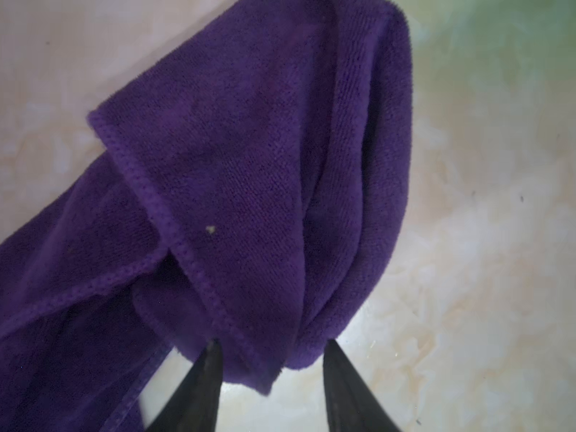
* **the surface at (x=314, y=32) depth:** 4.0 in.
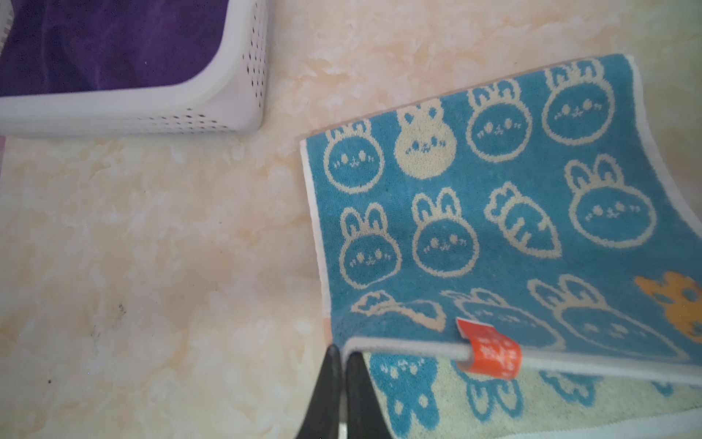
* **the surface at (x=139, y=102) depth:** 5.3 in.
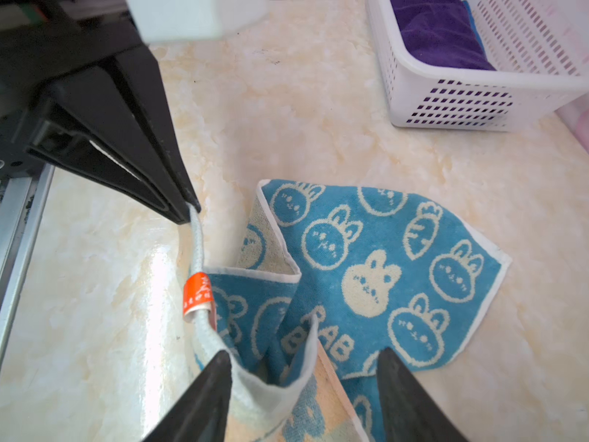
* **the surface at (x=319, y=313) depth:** 9.4 in.
